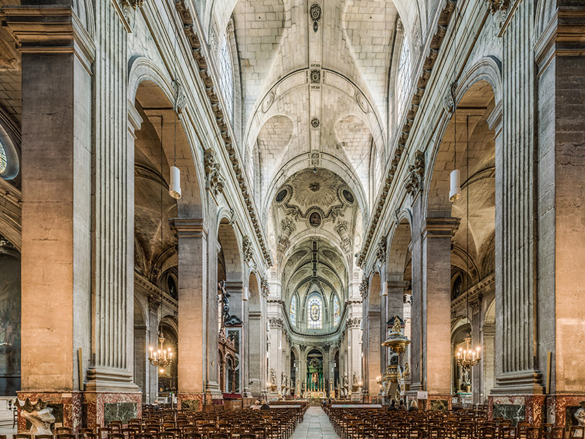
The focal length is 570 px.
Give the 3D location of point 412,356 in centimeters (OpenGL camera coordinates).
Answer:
(395, -450, -1859)

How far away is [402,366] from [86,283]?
2057 centimetres

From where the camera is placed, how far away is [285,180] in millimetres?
40357

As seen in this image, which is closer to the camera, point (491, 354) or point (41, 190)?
point (41, 190)

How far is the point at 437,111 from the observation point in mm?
16019

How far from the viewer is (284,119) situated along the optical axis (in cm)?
3491

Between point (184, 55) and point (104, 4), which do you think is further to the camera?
point (184, 55)

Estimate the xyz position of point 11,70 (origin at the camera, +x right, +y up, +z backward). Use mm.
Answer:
(-7178, 3805, -14789)

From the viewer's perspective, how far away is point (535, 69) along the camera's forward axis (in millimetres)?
8976

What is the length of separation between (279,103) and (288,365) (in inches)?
1557

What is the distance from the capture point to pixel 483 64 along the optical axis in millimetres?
11864

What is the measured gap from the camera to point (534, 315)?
8.58 meters

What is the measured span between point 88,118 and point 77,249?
2097 mm

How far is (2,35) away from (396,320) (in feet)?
51.0

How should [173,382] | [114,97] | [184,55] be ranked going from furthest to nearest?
[173,382], [184,55], [114,97]

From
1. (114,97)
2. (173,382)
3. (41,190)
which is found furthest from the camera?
(173,382)

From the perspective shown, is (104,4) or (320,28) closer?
(104,4)

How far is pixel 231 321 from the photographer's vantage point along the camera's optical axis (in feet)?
92.9

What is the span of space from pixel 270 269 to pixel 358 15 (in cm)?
2898

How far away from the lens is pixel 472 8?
1257cm

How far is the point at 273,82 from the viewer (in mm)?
28598

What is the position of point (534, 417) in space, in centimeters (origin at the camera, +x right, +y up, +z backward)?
(350, -285, -808)

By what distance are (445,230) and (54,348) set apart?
11.8m
